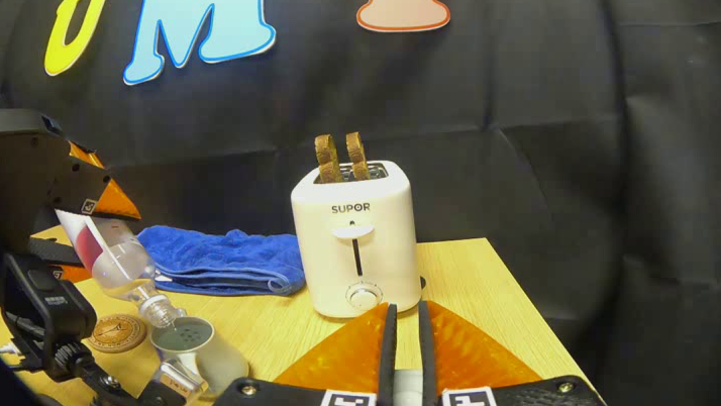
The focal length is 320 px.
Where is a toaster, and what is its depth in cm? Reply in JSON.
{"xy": [354, 218], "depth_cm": 29.5}
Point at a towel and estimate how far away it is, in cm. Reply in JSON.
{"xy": [233, 264], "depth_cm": 38.7}
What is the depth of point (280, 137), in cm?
50.4
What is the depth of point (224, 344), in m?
0.19
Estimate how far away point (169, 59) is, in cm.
45.7
